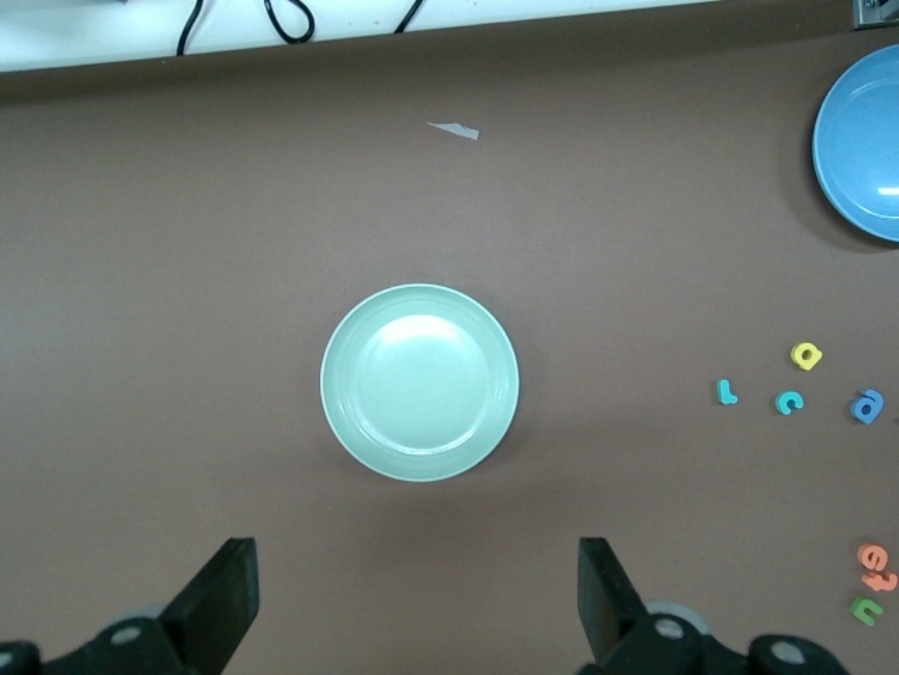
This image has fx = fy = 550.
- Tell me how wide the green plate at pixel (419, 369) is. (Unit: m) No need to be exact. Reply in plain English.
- Approximately 0.20m.
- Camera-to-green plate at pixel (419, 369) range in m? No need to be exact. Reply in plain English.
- That's 0.56m.
